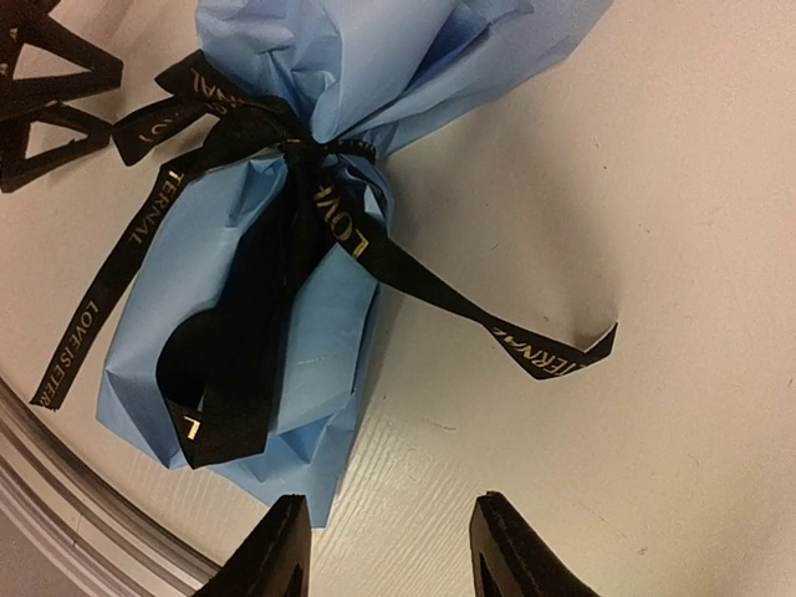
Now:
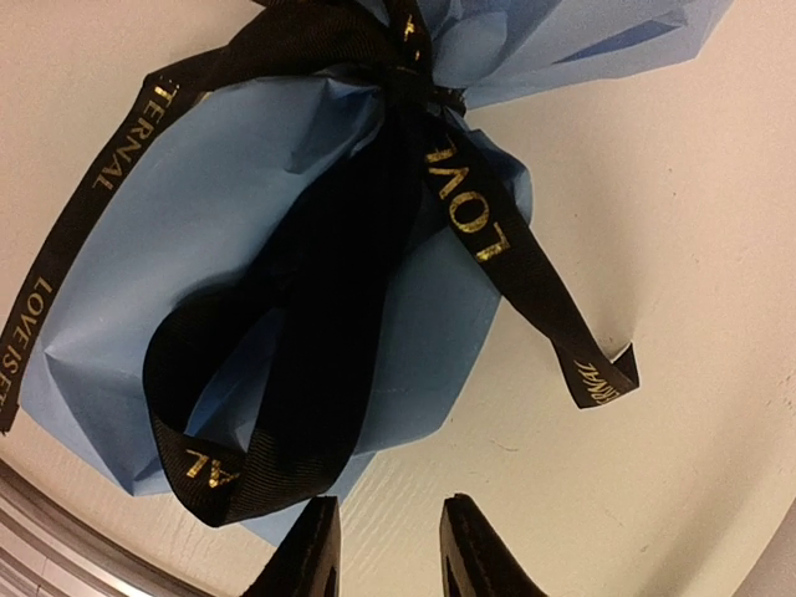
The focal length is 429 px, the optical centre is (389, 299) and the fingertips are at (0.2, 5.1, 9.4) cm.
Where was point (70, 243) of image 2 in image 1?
[115, 283]
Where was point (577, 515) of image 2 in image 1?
[544, 504]
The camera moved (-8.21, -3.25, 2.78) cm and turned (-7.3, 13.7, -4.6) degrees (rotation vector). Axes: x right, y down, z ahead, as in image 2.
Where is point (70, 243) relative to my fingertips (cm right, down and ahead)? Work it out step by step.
Match in image 1: (115, 283)
Lens distortion: too large to triangulate
Depth by eye ≈ 14.6 cm
Right of the camera ≈ -13.5 cm
Down from the camera ≈ -2.4 cm
From the fingertips = (right, down, depth) - fingertips = (-13.5, -2.4, 14.6) - (0.2, 5.1, 9.4) = (-13.7, -7.5, 5.2) cm
Between the fingers? no
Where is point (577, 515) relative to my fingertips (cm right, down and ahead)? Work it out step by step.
Match in image 1: (544, 504)
Lens distortion: too large to triangulate
Depth by eye ≈ 20.3 cm
Right of the camera ≈ 10.5 cm
Down from the camera ≈ 12.1 cm
From the fingertips = (right, down, depth) - fingertips = (10.5, 12.1, 20.3) - (0.2, 5.1, 9.4) = (10.3, 7.0, 10.9) cm
Between the fingers? no
